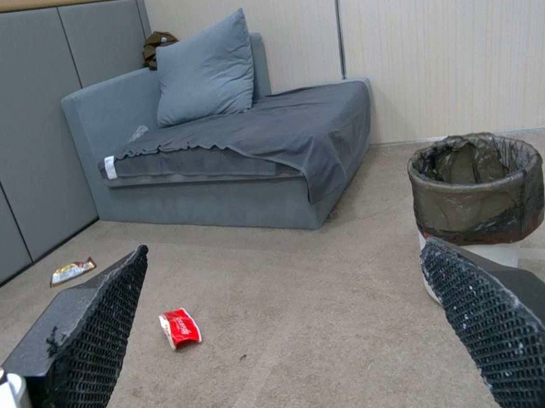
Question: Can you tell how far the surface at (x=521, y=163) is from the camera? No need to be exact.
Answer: 0.7 m

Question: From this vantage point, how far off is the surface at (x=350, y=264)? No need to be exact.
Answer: 1.0 m

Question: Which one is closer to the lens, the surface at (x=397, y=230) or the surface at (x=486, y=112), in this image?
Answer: the surface at (x=397, y=230)

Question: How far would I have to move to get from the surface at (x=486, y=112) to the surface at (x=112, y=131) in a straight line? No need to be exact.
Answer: 1.8 m

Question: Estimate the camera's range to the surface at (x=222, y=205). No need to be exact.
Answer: 1.4 m

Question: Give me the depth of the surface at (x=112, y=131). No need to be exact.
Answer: 1.8 m

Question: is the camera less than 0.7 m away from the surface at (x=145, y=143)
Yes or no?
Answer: no

